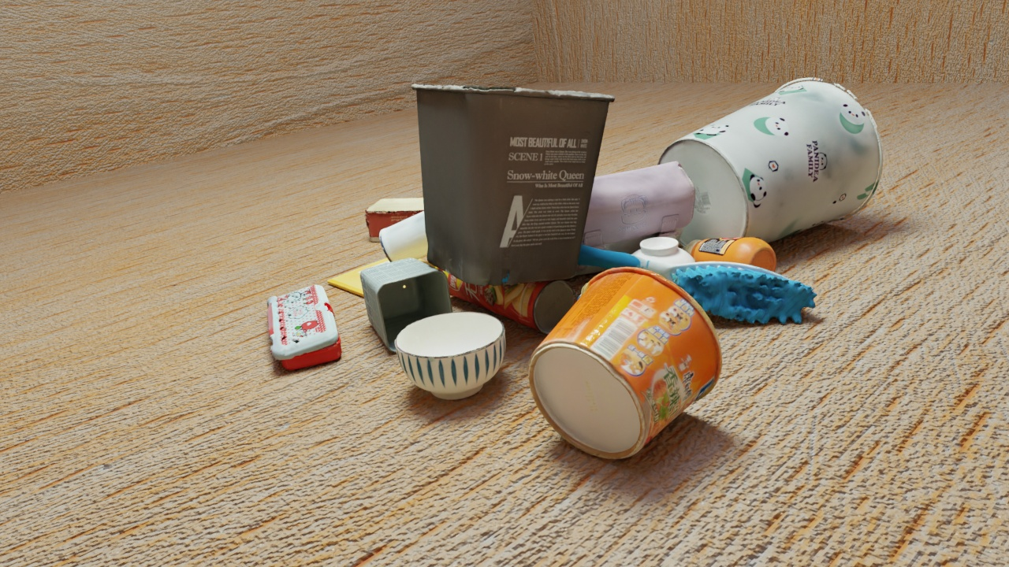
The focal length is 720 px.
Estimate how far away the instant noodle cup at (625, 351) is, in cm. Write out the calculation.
Opposite edges: (689, 295), (555, 429)
Actual size across the view ≈ 17.0 cm
Apparent size = √((689 - 555)² + (429 - 295)²) = 190 px
Distance = focal length × actual size / apparent size = 720 × 17.0 / 190 = 64.4 cm
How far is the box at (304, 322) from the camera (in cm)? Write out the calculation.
Opposite edges: (291, 292), (311, 366)
Actual size across the view ≈ 10.0 cm
Apparent size = √((311 - 291)² + (366 - 292)²) = 77 px
Distance = focal length × actual size / apparent size = 720 × 10.0 / 77 = 93.5 cm
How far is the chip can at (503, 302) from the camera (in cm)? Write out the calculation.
Opposite edges: (449, 292), (575, 301)
Actual size across the view ≈ 16.5 cm
Apparent size = √((575 - 449)² + (301 - 292)²) = 126 px
Distance = focal length × actual size / apparent size = 720 × 16.5 / 126 = 94.3 cm
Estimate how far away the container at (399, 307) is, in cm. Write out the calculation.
Opposite edges: (374, 266), (395, 351)
Actual size across the view ≈ 11.2 cm
Apparent size = √((395 - 374)² + (351 - 266)²) = 88 px
Distance = focal length × actual size / apparent size = 720 × 11.2 / 88 = 91.6 cm
